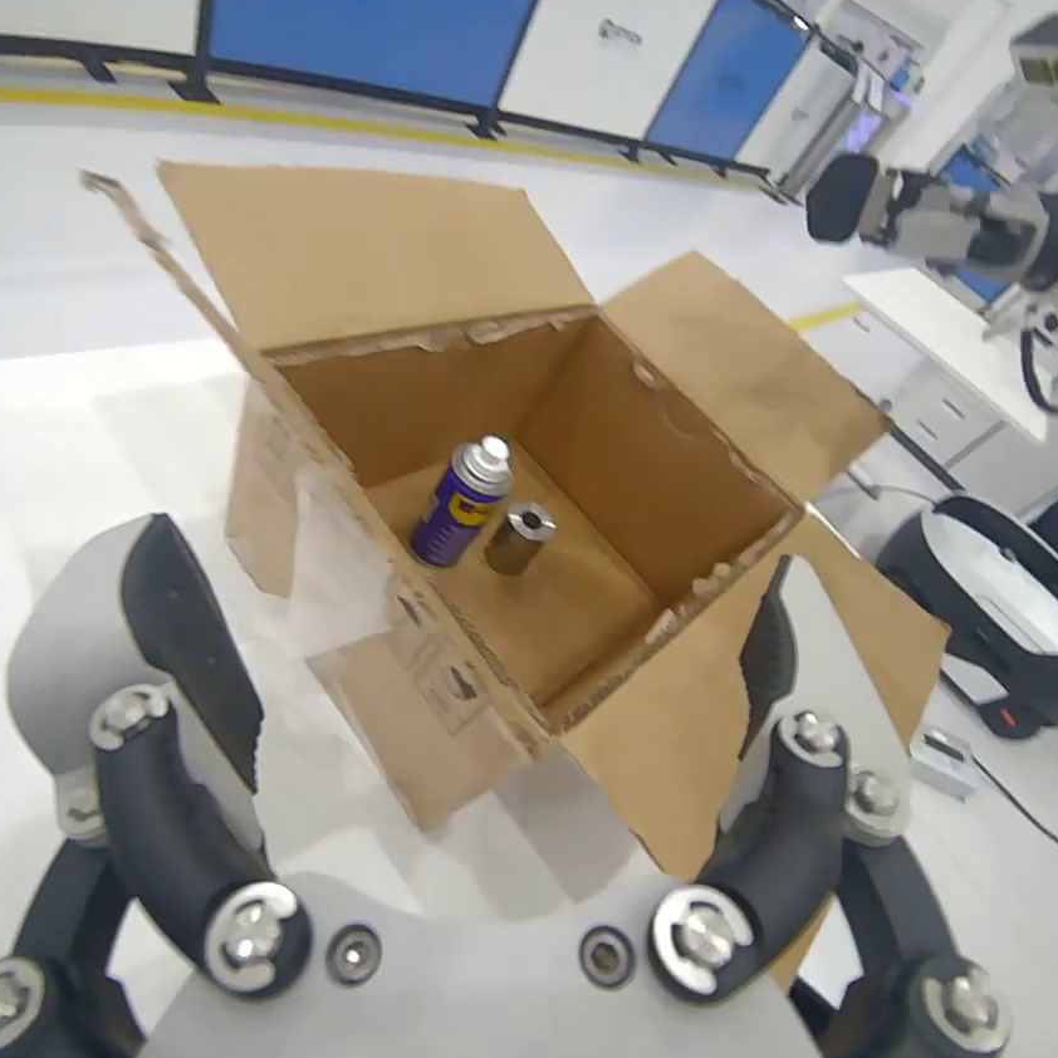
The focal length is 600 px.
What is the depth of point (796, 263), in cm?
389.1
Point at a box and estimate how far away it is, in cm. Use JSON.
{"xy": [409, 318], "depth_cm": 36.5}
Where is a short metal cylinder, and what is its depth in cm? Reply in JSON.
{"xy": [525, 530], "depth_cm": 45.2}
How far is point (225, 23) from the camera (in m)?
1.931
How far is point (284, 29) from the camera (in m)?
2.056
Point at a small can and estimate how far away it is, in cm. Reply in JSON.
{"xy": [475, 479], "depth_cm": 39.6}
